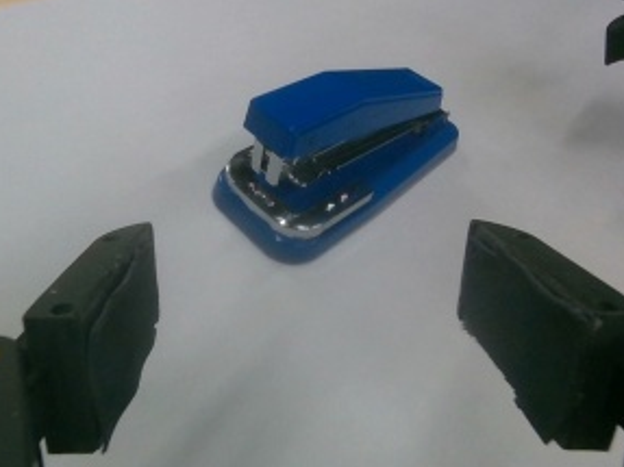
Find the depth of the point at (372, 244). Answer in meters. 0.208 m
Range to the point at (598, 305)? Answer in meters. 0.073 m
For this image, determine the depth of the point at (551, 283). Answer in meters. 0.079 m
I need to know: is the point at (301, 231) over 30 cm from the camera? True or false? false
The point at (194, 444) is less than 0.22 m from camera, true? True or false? true
